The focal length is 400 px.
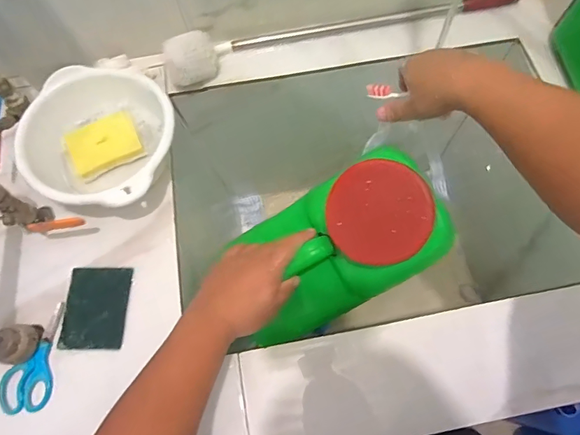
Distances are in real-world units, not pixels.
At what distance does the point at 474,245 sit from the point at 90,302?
73.6 centimetres

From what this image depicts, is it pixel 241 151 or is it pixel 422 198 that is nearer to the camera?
pixel 422 198

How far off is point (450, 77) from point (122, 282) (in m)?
0.47

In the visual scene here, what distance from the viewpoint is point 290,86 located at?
25.76 inches

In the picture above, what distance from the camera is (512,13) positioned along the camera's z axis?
0.67 m

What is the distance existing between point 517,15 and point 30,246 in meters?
0.85

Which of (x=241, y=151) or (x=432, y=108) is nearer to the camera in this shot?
(x=432, y=108)

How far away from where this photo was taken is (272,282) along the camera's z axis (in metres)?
0.47

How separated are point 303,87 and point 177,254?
0.33 metres

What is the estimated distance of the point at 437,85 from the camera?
39.9cm

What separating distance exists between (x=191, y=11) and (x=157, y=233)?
1.120 ft

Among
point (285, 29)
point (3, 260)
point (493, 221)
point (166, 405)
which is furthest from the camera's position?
point (493, 221)

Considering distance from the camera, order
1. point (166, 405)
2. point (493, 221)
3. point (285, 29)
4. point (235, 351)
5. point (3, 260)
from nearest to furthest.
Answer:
point (166, 405)
point (235, 351)
point (3, 260)
point (285, 29)
point (493, 221)

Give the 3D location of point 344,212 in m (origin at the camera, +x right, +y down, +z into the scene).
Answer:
(0.063, -0.007, 0.460)

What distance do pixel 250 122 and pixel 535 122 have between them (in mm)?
457

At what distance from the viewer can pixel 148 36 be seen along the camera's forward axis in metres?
0.63

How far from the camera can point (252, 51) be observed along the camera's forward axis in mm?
656

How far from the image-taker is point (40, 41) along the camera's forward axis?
573mm

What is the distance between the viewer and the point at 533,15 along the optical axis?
661 mm

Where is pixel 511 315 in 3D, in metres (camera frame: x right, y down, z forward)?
(0.276, 0.121, 0.494)

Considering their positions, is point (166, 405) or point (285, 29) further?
point (285, 29)

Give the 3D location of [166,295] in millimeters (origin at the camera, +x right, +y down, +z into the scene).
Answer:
(-162, 102, 530)

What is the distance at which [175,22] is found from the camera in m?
0.62
